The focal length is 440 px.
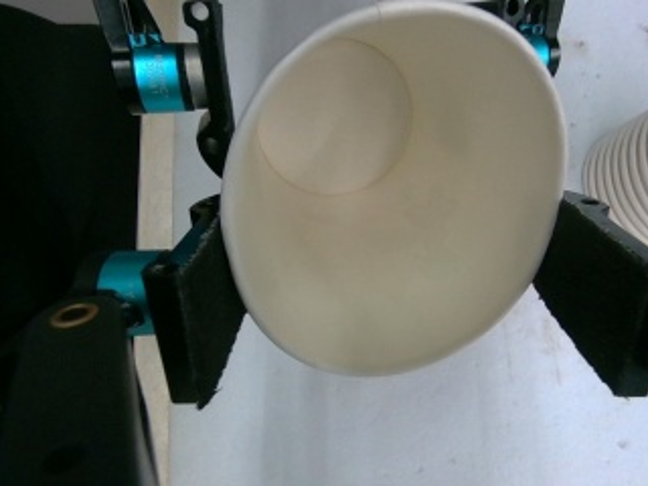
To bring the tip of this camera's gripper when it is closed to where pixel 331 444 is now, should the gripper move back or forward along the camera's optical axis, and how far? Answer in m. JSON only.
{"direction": "forward", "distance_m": 0.064}

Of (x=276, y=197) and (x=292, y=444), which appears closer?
(x=276, y=197)

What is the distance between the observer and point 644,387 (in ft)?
0.249

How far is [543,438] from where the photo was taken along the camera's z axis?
18.3cm

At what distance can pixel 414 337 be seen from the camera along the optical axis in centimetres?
10.1

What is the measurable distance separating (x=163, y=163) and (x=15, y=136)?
0.505 ft

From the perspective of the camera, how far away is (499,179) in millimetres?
104

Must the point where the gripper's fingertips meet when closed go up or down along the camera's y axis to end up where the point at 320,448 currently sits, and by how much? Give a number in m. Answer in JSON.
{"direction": "down", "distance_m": 0.075}

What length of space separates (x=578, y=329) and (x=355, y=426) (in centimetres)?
11.4

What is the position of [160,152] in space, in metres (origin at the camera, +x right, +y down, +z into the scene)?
(-0.070, -0.039, 0.195)

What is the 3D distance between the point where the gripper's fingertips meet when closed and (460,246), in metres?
0.020

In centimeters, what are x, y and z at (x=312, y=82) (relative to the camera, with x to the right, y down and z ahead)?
(-0.3, -4.4, 11.9)

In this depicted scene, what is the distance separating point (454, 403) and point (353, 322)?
0.107 m

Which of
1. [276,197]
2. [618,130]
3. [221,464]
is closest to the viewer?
[276,197]

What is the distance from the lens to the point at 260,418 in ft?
0.576

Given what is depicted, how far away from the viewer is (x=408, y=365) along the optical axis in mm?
97

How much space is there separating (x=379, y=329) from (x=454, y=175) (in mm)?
49

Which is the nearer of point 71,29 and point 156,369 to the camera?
point 156,369

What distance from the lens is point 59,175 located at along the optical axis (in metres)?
0.292

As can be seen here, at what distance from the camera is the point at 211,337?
0.083 meters

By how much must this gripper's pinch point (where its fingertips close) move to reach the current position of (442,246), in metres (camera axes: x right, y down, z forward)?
(0.015, -0.006, 0.008)

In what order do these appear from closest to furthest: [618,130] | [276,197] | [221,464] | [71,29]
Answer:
1. [276,197]
2. [221,464]
3. [618,130]
4. [71,29]

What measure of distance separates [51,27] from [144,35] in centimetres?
27.4

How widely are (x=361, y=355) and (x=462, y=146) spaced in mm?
59

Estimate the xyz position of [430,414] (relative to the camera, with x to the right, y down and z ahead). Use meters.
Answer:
(0.045, 0.072, 0.181)

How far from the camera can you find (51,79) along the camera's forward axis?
30.1 cm

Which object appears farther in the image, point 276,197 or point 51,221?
point 51,221
